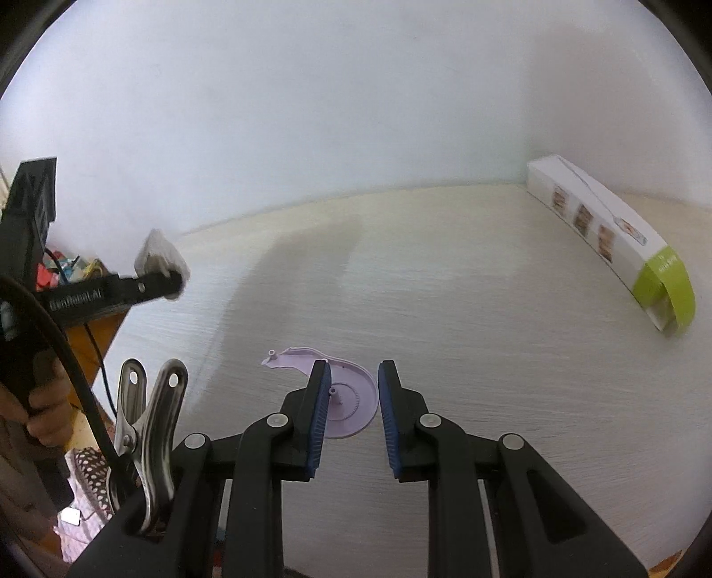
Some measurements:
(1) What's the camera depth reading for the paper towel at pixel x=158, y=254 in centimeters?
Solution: approximately 15.7 centimeters
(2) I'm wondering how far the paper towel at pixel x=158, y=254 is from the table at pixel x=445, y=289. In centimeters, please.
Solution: approximately 21.8 centimeters
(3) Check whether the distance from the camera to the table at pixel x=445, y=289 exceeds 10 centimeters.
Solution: yes
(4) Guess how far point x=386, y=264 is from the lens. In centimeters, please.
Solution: approximately 24.7 centimeters
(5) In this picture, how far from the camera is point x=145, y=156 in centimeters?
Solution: approximately 33.7 centimeters
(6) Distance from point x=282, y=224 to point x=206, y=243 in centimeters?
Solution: approximately 17.2 centimeters
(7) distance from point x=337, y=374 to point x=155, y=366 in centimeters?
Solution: approximately 29.0 centimeters
